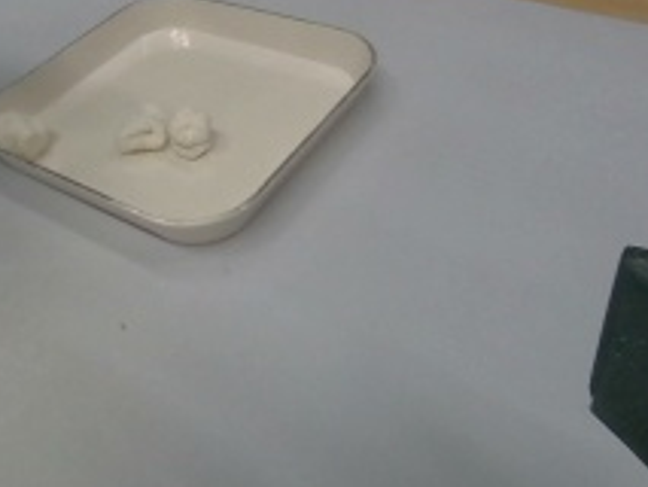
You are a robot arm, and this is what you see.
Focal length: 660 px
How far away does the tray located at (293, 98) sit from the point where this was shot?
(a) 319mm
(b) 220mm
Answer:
(a)
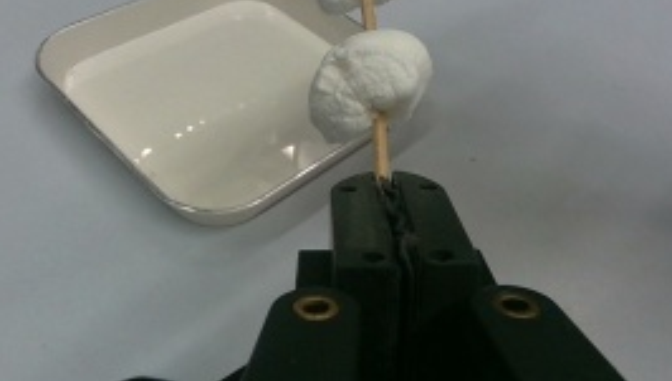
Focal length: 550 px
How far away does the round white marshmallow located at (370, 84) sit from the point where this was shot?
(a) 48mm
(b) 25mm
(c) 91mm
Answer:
(c)
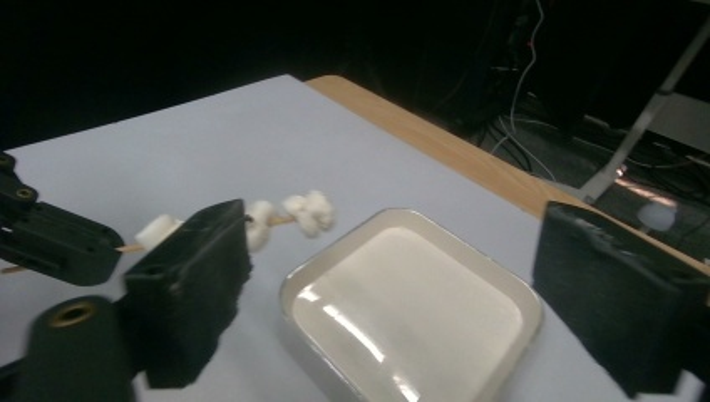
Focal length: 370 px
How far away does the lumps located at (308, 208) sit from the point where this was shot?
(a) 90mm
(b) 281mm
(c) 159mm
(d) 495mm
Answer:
(c)
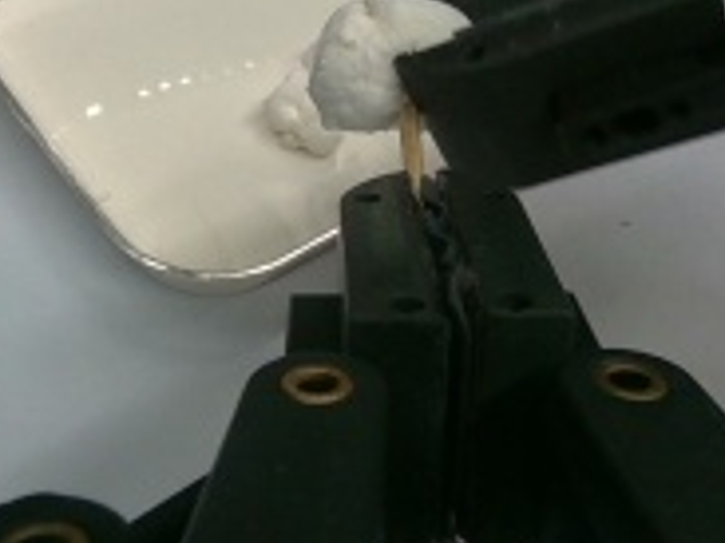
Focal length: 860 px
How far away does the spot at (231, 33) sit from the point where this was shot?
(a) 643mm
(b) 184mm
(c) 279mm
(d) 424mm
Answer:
(c)
